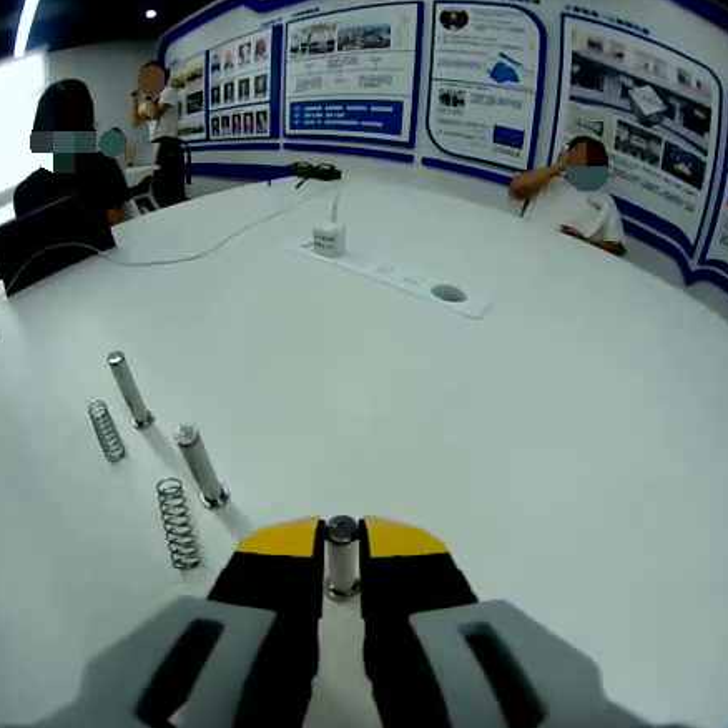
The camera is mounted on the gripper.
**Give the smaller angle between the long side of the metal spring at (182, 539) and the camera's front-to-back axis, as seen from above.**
about 32°

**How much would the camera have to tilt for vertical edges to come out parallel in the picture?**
about 39°

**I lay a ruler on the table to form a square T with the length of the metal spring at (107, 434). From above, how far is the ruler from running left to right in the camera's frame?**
about 51°

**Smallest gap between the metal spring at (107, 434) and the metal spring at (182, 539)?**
about 0.034m

